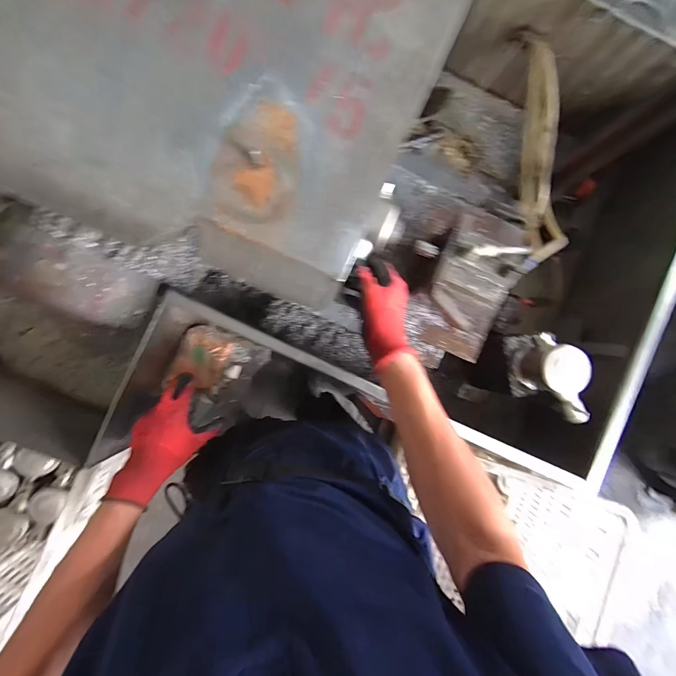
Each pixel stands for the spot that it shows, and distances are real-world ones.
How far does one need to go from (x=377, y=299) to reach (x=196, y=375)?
0.355 meters

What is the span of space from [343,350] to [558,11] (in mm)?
698

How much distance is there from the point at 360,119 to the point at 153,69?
0.202 meters

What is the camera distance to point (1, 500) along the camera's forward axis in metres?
0.703

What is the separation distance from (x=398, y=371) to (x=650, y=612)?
2.356m

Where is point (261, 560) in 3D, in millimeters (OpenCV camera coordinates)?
(-63, 182, 270)

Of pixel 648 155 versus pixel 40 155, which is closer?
pixel 40 155

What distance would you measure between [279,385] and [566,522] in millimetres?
1039

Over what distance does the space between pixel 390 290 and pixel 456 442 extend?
0.197 metres

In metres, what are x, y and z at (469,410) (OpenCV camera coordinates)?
(0.294, 0.162, 0.739)

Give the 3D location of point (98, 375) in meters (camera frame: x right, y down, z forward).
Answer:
(-0.479, 0.074, 0.661)

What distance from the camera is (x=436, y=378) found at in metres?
0.771

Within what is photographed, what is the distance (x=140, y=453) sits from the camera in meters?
0.432

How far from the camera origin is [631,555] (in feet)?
5.576

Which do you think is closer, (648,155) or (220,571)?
(220,571)

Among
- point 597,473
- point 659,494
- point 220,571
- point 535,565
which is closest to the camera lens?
point 220,571

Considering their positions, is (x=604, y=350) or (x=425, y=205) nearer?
(x=425, y=205)

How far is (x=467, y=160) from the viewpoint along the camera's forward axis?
74.4 centimetres

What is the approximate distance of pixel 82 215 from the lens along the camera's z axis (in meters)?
0.361

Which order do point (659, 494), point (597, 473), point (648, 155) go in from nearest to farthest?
point (597, 473), point (648, 155), point (659, 494)

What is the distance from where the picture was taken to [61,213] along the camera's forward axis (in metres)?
0.360

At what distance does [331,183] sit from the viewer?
13.75 inches

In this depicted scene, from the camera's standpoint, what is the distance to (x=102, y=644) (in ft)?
0.819
